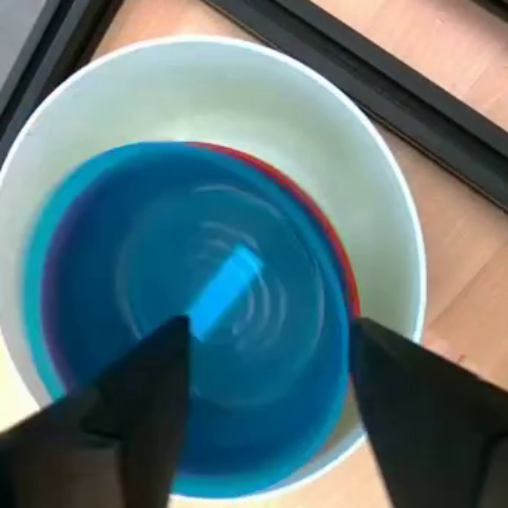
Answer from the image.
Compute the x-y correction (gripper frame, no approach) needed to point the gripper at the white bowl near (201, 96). 2.3 centimeters left, then 4.9 centimeters up.
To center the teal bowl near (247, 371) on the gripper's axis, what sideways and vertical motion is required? 0.4 centimeters left, then 5.3 centimeters down.
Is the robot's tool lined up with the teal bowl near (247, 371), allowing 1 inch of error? Nope.
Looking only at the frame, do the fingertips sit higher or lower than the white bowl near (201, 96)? Lower.
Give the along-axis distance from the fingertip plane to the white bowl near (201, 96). 11.5 centimeters.
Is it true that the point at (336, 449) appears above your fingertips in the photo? Nope.
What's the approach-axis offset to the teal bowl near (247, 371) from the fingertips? 6.8 centimeters.
